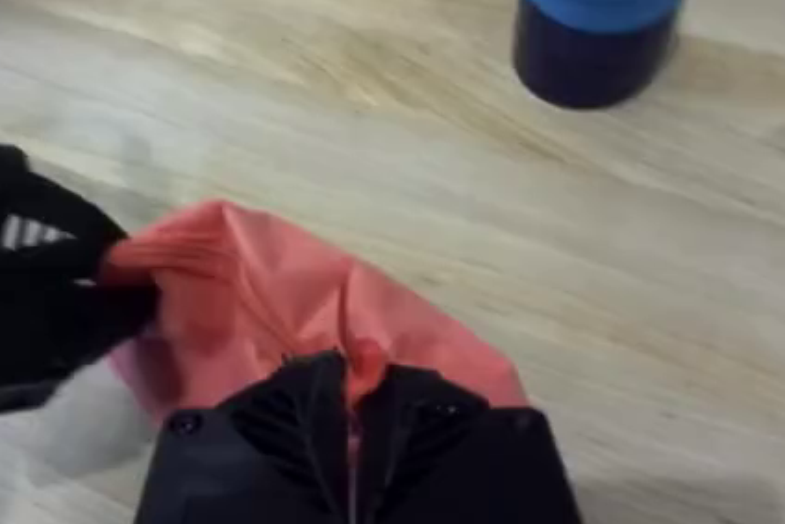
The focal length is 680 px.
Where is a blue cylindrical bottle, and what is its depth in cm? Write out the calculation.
Location: (593, 37)
Edge pixels: (515, 51), (665, 51)
Size in the image = 665 - 515 = 150 px
Physical size: about 6.9 cm
Depth = focal length * physical size / size in the image = 680 * 6.9 / 150 = 31.3 cm
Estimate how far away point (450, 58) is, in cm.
36.5
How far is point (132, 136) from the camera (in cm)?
38.0
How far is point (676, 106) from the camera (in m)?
0.338
